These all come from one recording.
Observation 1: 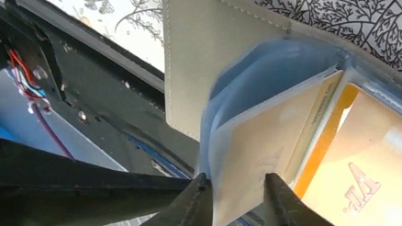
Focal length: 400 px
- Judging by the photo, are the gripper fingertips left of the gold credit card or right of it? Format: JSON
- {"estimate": "left"}
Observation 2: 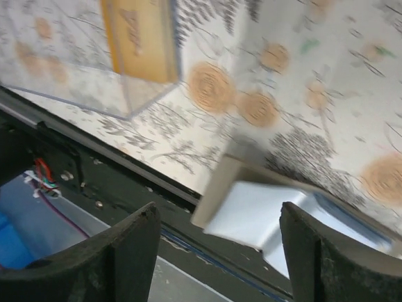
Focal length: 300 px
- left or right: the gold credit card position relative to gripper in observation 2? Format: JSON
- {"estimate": "left"}
